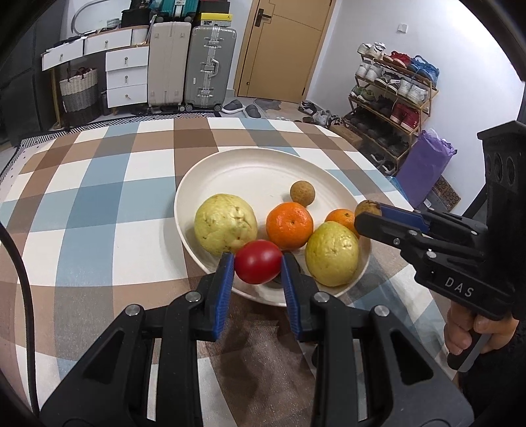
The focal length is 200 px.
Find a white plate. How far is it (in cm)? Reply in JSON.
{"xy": [260, 175], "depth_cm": 24.8}
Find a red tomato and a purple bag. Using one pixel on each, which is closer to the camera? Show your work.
Red tomato: pixel (258, 261), depth ≈ 11.9 cm
Purple bag: pixel (415, 177), depth ≈ 105.1 cm
Compare the depths: 11.9 < 105.1
Closer: red tomato
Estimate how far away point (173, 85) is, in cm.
127.4
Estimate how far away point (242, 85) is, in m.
1.924
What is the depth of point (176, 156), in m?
0.254
